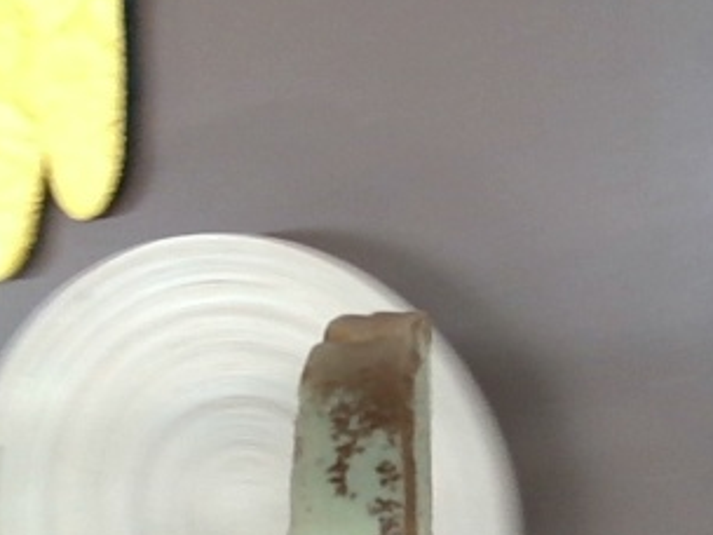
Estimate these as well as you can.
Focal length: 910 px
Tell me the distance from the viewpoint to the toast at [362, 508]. 12.9 cm, roughly.
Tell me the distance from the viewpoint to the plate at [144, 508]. 50.0 cm, roughly.
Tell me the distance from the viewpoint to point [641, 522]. 42.9 cm, roughly.
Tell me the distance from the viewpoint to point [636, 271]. 43.2 cm, roughly.
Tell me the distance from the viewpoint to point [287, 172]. 49.4 cm, roughly.
